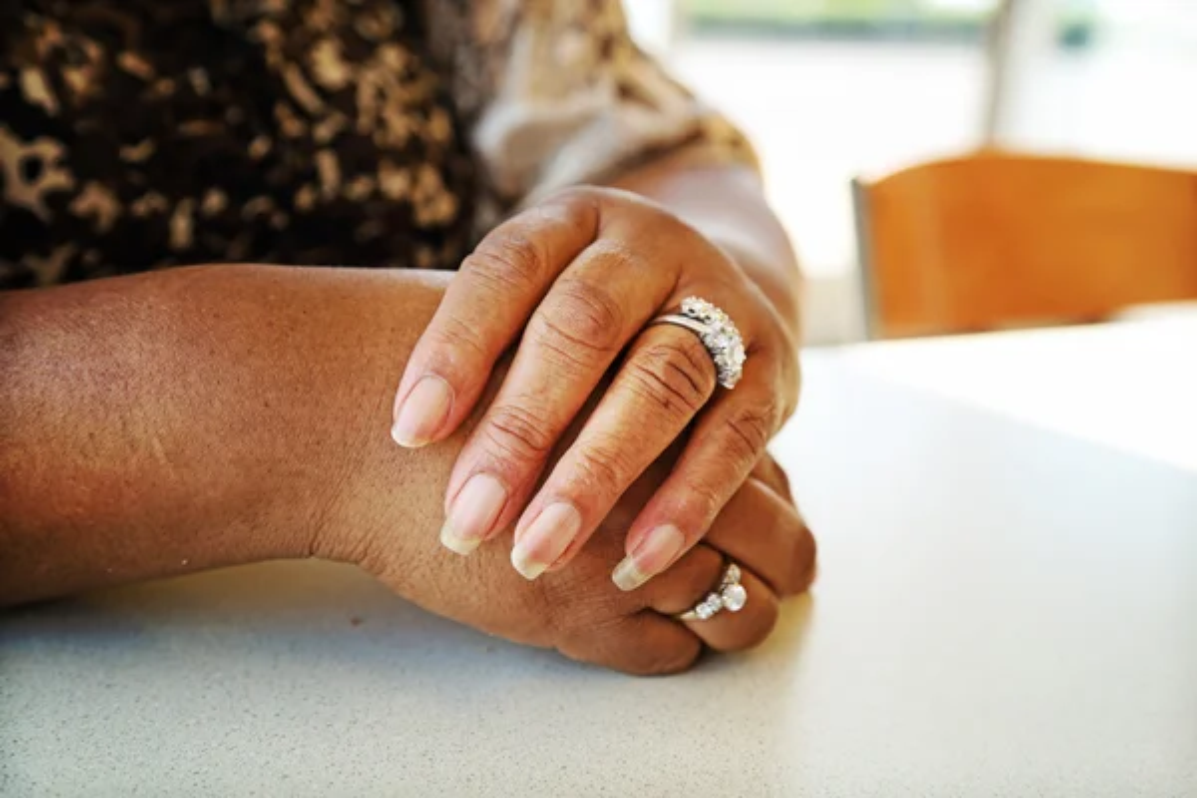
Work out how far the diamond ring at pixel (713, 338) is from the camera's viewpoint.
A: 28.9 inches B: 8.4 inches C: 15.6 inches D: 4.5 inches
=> C
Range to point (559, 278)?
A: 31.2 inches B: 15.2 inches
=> B
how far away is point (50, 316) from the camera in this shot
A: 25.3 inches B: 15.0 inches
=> B
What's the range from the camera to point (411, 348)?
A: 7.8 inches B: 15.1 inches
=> B
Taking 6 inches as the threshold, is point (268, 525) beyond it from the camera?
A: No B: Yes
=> B
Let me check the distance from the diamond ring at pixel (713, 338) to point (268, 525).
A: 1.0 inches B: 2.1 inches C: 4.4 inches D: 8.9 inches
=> C
